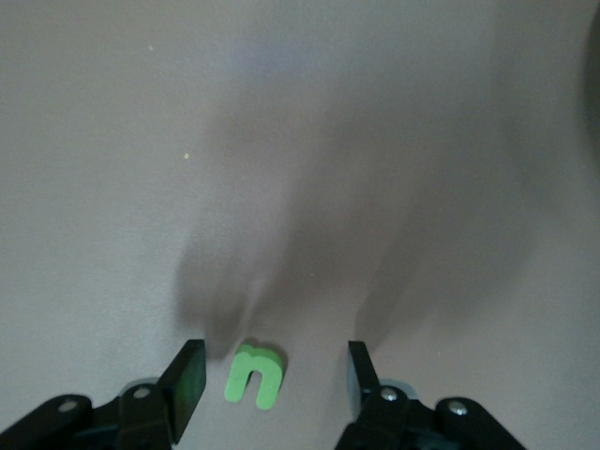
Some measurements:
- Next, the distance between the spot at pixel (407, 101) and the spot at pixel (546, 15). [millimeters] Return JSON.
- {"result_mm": 68}
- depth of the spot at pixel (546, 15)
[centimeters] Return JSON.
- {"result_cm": 15.3}
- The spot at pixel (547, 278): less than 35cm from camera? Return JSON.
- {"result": true}
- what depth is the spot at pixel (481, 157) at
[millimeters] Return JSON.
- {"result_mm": 159}
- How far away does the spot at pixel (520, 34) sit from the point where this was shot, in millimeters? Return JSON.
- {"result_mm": 153}
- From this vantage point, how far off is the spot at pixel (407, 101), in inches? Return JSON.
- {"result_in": 6.1}
